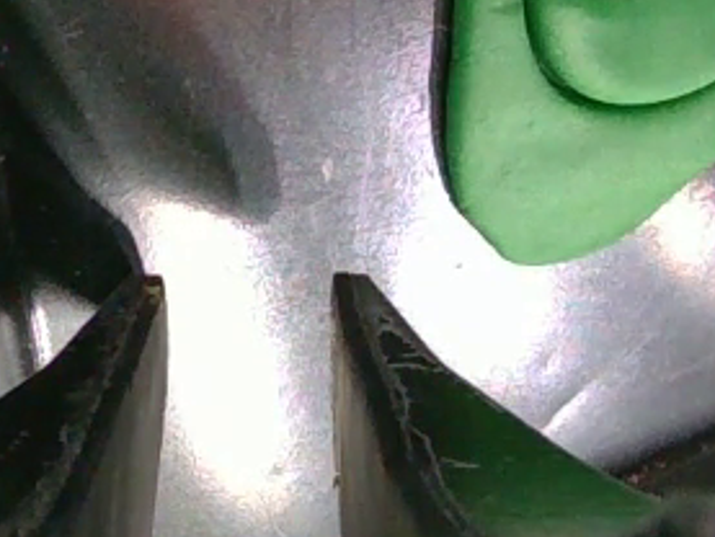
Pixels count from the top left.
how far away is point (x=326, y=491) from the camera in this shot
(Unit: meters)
Looks like 0.209 meters.
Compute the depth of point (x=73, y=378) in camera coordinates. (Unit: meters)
Roughly 0.103 meters.
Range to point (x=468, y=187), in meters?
It's 0.167 meters away.
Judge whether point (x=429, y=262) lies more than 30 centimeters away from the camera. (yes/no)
No.
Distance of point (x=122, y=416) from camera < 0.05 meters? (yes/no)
No.
